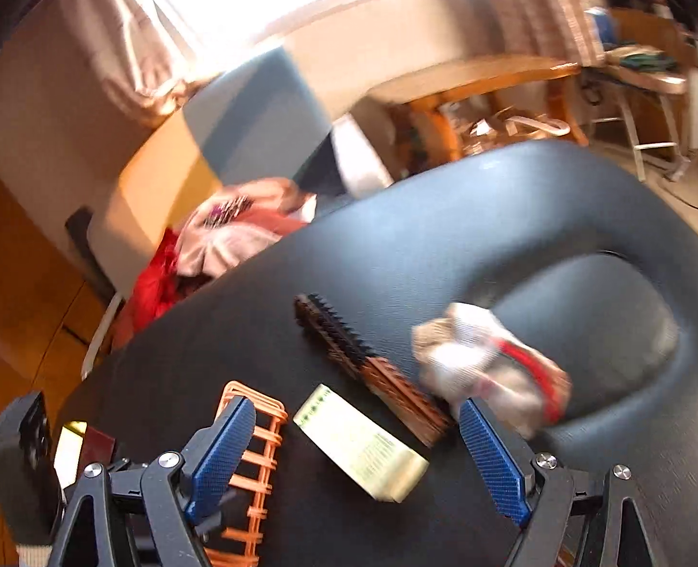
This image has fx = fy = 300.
what depth is the pale green cardboard box at [362, 454] at
Answer:
Around 0.133 metres.
Which of the two, the dark rounded container at [599, 211] or point [481, 494], is further from the camera?
Answer:
The dark rounded container at [599, 211] is the more distant one.
Distance of the brown wooden handle at [367, 365] from the lens?
Answer:
About 0.181 metres.
Let me check the distance from the brown wooden handle at [367, 365] to the pale green cardboard box at [362, 454].
Answer:
approx 0.060 metres
distance from the dark rounded container at [599, 211] to point [393, 167]?
Answer:
Roughly 1.012 metres in a straight line.
From the camera, how far is point [390, 276]?
Answer:
I'd estimate 0.259 metres.
Tell me the distance between point [398, 142] and point [105, 372].
Answer:
It comes to 1.215 metres.
